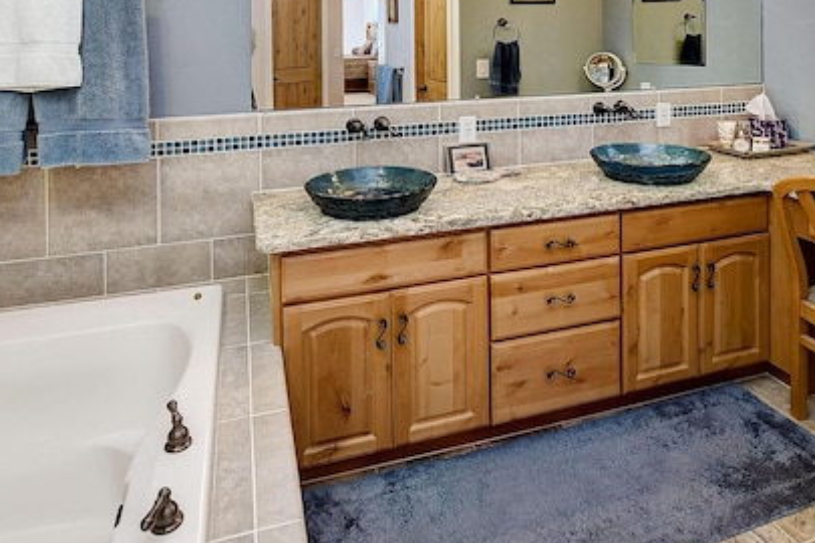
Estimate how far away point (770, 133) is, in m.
3.131
